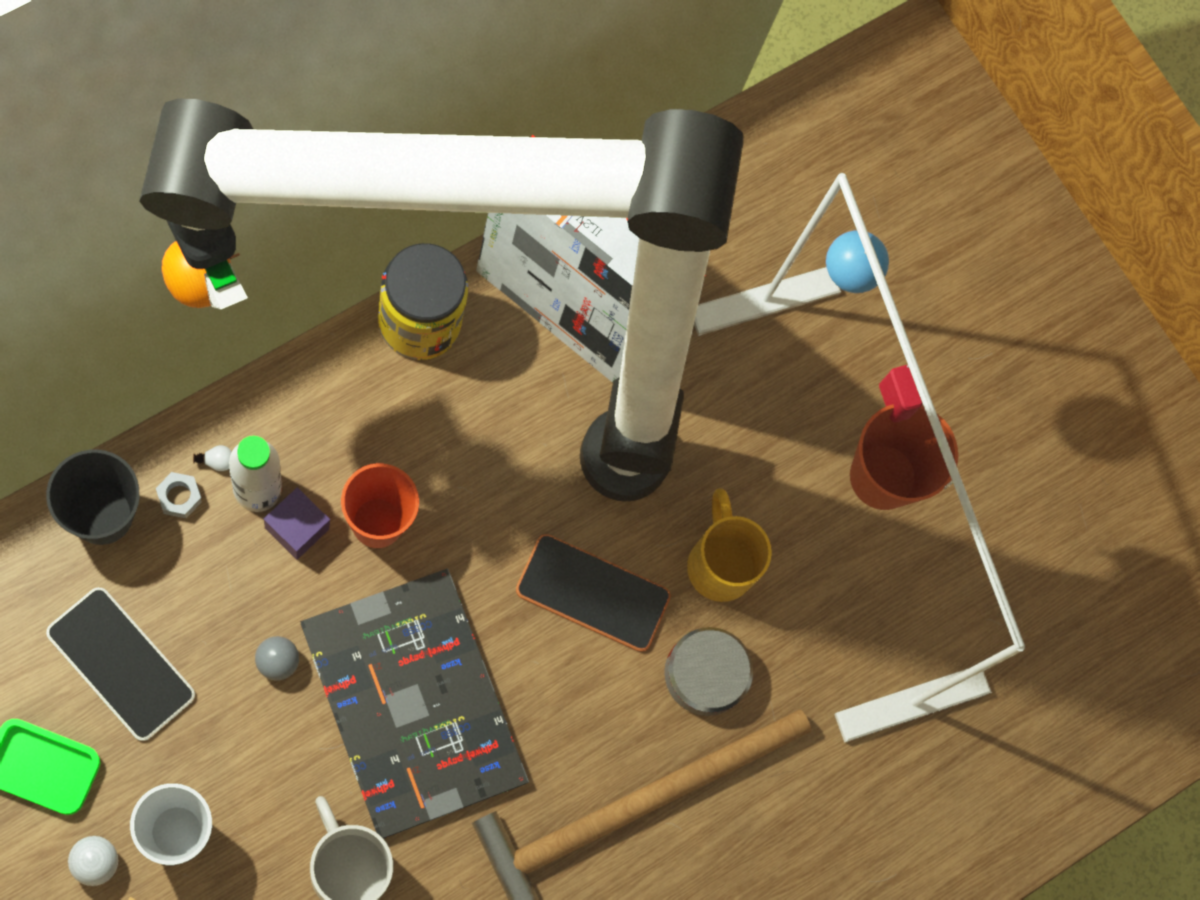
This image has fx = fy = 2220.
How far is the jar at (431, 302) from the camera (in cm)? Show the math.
Actual span ≈ 8.4 cm
Opposite edges: (380, 293), (464, 309)
Span in pixels = sqrt((464 - 380)^2 + (309 - 293)^2) = 86 px
Depth = focal length * actual span / span in pixels = 2220 * 8.4 / 86 = 216.8 cm
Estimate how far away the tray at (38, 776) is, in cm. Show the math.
Actual span ≈ 6.6 cm
Opposite edges: (29, 800), (55, 734)
Span in pixels = sqrt((55 - 29)^2 + (800 - 734)^2) = 71 px
Depth = focal length * actual span / span in pixels = 2220 * 6.6 / 71 = 206.4 cm
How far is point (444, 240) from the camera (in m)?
2.951
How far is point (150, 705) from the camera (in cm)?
214.4
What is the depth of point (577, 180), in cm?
154.9
